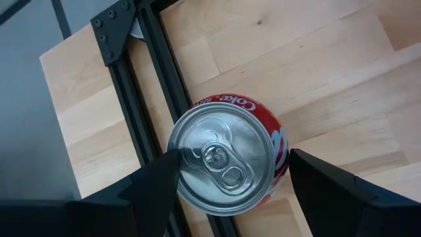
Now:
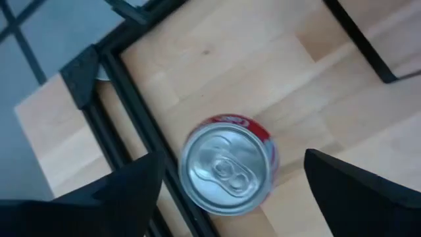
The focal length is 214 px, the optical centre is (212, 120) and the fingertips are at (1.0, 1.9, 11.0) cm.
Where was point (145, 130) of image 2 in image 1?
[176, 102]
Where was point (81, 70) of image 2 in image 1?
[114, 23]
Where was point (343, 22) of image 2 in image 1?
out of view
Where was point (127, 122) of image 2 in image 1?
[156, 88]
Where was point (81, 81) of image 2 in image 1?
[112, 35]
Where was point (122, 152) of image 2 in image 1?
[146, 121]
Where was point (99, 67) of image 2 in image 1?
[135, 22]
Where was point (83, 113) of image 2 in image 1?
[110, 71]
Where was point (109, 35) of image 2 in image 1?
out of view
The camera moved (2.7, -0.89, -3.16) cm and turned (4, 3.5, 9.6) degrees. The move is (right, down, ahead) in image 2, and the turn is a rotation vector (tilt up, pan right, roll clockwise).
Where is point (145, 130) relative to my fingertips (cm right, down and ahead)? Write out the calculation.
In image 1: (176, 102)
Lens distortion: small
Corrected for the turn = (176, 102) rotated by (-4, -3.5, -9.6) degrees = (161, 124)
Disparity in x = 161 - 145 = 16 px
Pixels from centre = 161 - 212 = -51 px
Depth = (focal length * move right - pixels from centre * move ahead) / disparity = (214 * 2.7 - (-51) * (-3.16)) / 16 = (577.8 - 161.16) / 16 = 416.64 / 16 = 26.0 cm
Right of the camera = (x - centre x) * depth / focal length = (145 - 212) * 26.0 / 214 = -8.1 cm
Down from the camera = (y - centre y) * depth / focal length = (130 - 120) * 26.0 / 214 = 1.2 cm
From the fingertips = (right, down, depth) - fingertips = (-8.1, 1.2, 26.0) - (1.0, 1.9, 11.0) = (-9.1, -0.7, 15.0) cm
Between the fingers? no
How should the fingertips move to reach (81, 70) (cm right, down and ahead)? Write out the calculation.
In image 1: (114, 23)
Lens distortion: small
Corrected for the turn = (114, 23) rotated by (-4, -3.5, -9.6) degrees = (87, 56)
Disparity in y = 56 - 70 = -14 px
Pixels from centre = 56 - 120 = -64 px
Depth = (focal length * move down - pixels from centre * move ahead) / disparity = (214 * (-0.89) - (-64) * (-3.16)) / (-14) = (-190.46 - 202.24) / (-14) = -392.7 / (-14) = 28.1 cm
Right of the camera: about -17.5 cm
Down from the camera: about -6.6 cm
From the fingertips = (right, down, depth) - fingertips = (-17.5, -6.6, 28.1) - (1.0, 1.9, 11.0) = (-18.5, -8.5, 17.1) cm
Between the fingers? no
